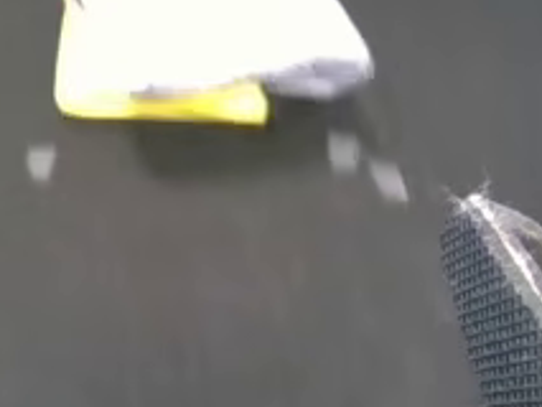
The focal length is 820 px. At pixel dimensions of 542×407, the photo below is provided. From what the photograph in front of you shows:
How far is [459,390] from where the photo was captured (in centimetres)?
50.6

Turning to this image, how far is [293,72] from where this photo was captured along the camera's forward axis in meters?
0.572

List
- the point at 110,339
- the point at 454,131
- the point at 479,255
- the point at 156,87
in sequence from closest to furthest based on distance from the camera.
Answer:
1. the point at 479,255
2. the point at 110,339
3. the point at 156,87
4. the point at 454,131

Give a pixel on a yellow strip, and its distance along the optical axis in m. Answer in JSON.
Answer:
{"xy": [164, 95], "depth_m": 0.567}

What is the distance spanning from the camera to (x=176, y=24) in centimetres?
58.8

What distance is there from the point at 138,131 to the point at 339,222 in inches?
6.06

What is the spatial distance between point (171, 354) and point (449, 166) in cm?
26.3

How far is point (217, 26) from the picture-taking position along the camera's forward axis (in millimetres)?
581

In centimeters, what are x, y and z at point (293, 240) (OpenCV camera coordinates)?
(1.3, 2.5, 55.9)

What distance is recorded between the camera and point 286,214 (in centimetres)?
57.2

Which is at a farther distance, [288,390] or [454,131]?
[454,131]

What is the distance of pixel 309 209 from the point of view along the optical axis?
580 mm

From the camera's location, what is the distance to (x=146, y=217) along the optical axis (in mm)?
545

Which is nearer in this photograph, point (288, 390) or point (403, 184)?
point (288, 390)

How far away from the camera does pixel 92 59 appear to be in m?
0.591

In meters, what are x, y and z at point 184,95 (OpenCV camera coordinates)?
(-0.059, -0.072, 0.565)

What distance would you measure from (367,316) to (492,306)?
41.6 centimetres

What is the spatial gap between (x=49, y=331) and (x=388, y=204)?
253 millimetres
